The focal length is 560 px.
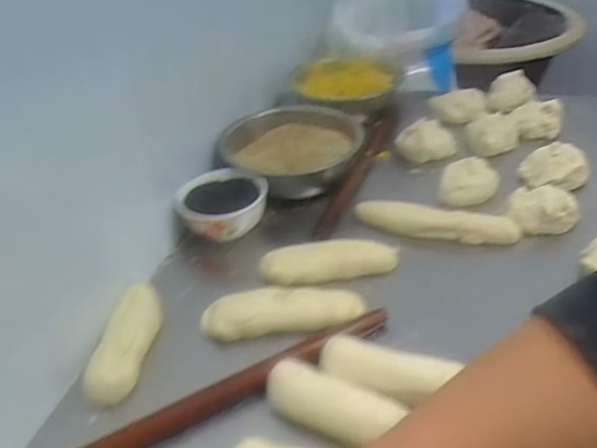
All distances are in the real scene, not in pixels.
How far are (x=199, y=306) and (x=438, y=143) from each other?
45.9 cm

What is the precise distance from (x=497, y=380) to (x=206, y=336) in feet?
1.23

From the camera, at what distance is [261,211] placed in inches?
28.00

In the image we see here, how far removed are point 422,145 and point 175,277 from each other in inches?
16.81

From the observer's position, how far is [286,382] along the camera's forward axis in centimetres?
50.8

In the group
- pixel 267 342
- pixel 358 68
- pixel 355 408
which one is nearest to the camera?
pixel 355 408

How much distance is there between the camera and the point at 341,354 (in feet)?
1.70

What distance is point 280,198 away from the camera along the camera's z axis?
793mm

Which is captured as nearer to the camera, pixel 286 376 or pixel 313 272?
pixel 286 376

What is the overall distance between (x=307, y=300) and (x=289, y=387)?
0.11 m

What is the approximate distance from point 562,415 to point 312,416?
0.848ft

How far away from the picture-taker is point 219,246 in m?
0.73

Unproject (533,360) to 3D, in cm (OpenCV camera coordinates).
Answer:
(12.2, 7.1, 28.9)

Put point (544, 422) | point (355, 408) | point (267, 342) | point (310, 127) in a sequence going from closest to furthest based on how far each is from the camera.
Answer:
1. point (544, 422)
2. point (355, 408)
3. point (267, 342)
4. point (310, 127)

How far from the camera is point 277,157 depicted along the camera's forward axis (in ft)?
2.99

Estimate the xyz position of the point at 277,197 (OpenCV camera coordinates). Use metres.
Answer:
(-0.029, -0.038, 0.789)

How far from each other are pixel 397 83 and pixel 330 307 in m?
0.56

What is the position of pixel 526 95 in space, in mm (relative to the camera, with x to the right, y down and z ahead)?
(410, -230, 1000)

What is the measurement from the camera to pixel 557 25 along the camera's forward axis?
66.69 inches

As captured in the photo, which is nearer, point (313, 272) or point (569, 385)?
point (569, 385)

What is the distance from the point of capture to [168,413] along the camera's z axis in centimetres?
50.7

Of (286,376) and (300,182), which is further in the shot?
(300,182)

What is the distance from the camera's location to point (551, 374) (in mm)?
283
